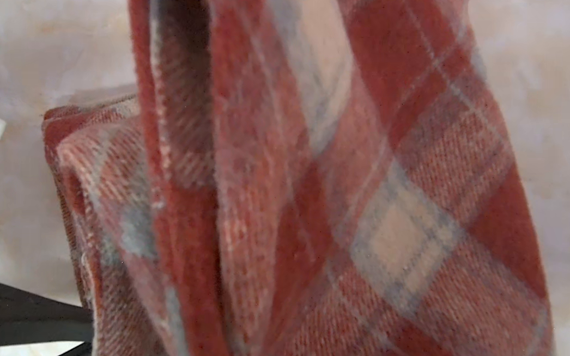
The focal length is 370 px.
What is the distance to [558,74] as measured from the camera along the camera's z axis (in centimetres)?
21.5

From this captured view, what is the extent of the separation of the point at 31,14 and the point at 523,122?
12.01 inches

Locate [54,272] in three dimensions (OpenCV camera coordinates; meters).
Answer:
(-0.145, 0.056, 0.207)

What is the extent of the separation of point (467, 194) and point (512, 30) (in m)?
0.087

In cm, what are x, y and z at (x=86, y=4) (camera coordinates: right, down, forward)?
(-13.4, -11.0, 22.5)

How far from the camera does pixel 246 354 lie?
7.8cm

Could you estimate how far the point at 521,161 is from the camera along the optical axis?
21.1cm

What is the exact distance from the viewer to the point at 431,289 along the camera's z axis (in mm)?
181

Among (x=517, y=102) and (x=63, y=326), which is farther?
(x=517, y=102)

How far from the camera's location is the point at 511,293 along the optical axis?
197mm

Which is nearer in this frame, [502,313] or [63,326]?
[63,326]

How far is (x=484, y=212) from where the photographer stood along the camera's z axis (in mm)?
200

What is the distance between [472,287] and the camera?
190 mm

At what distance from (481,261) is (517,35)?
0.369 ft

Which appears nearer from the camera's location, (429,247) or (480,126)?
(429,247)

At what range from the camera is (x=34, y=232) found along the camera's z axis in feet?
0.689

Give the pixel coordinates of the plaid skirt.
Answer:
(358, 201)
